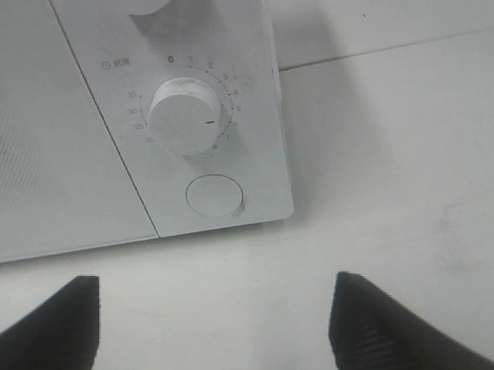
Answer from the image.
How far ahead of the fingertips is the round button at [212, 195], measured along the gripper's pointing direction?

approximately 0.136 m

